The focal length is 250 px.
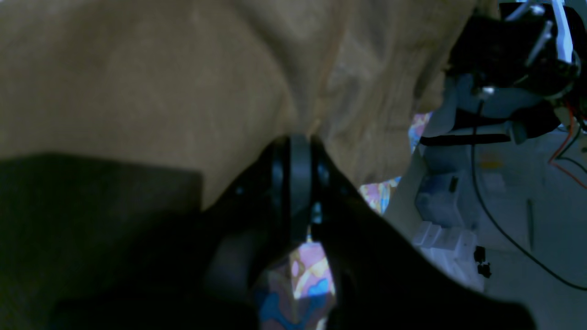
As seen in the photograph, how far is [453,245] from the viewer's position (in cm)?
146.5

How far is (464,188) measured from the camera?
179.1 centimetres

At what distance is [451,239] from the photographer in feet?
5.059

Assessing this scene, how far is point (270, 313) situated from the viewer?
0.124 meters
